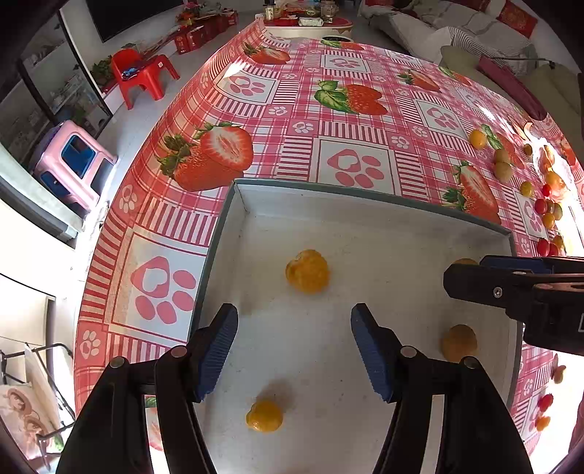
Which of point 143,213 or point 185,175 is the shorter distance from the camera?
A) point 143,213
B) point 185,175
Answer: A
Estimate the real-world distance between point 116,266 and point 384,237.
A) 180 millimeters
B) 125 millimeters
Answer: A
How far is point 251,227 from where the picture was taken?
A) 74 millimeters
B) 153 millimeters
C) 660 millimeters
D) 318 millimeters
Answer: B
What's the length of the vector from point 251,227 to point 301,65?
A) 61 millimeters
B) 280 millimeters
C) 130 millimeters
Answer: B
